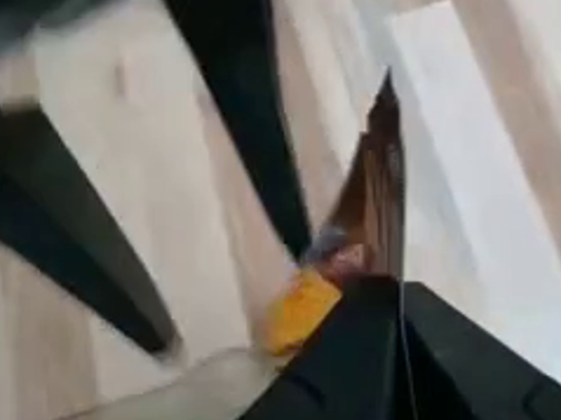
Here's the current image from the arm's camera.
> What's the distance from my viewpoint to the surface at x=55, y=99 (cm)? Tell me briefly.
50.8 centimeters from the camera.
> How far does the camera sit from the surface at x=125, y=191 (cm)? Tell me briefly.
Roughly 47.3 centimeters.
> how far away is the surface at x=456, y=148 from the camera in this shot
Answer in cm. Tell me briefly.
Estimated at 44.9 centimeters.
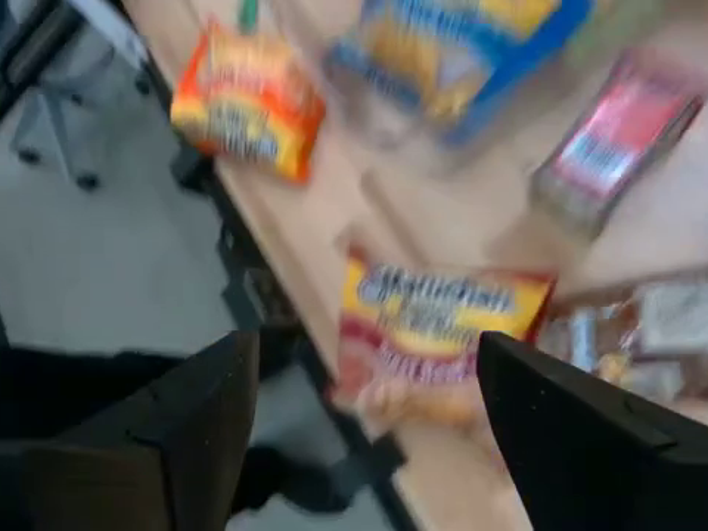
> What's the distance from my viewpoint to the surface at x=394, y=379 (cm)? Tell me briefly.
30.0 centimeters from the camera.
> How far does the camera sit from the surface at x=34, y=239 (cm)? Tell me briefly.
Roughly 179.5 centimeters.
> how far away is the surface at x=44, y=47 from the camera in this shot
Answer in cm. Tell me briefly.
Estimated at 54.0 centimeters.
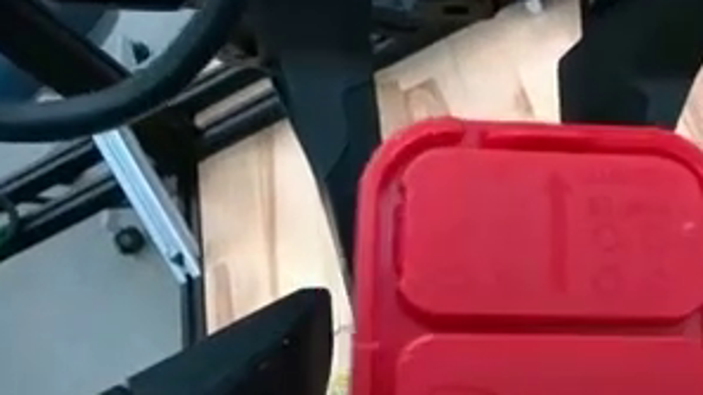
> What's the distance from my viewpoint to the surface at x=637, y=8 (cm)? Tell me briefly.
14.2 centimeters from the camera.
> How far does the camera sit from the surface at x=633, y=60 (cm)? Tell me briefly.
Roughly 14.5 centimeters.
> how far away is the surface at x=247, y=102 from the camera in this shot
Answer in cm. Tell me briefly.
Estimated at 66.3 centimeters.
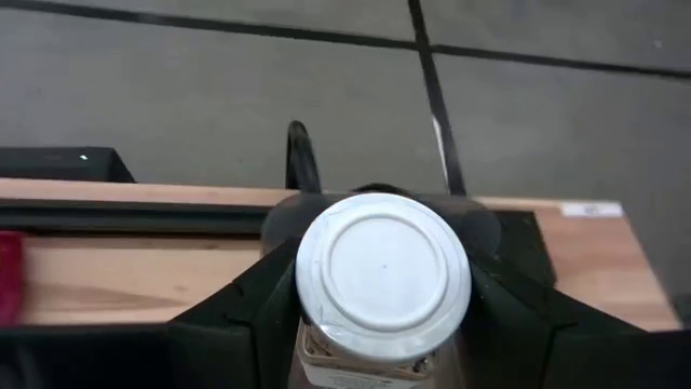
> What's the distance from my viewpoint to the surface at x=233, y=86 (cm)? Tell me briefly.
151.6 centimeters from the camera.
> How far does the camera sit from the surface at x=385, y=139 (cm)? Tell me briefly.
Roughly 151.6 centimeters.
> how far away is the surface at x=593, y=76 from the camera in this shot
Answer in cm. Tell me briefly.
Estimated at 209.9 centimeters.
